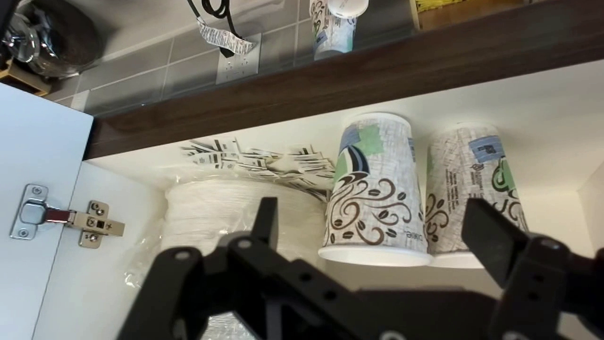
Relative to point (517,35), how far back does point (1,149) sit?
Options: 59 millimeters | 106 millimeters
106 millimeters
Compared with point (135,73), is point (201,318) closer to the camera?
Options: Yes | No
Yes
Is point (302,57) at a shallower depth than point (62,278)?
Options: No | Yes
No
Point (102,229) — depth?
Options: 405 millimeters | 659 millimeters
405 millimeters
Distance, point (62,278) to point (135,73)?
Options: 375 millimeters | 777 millimeters | 181 millimeters
777 millimeters
Say how far point (1,149) is from point (102,229).
Options: 126 millimeters | 73 millimeters | 217 millimeters | 43 millimeters
126 millimeters
Length of the straight line joining point (302,57) and point (517,35)?
Options: 378 millimeters | 578 millimeters
578 millimeters
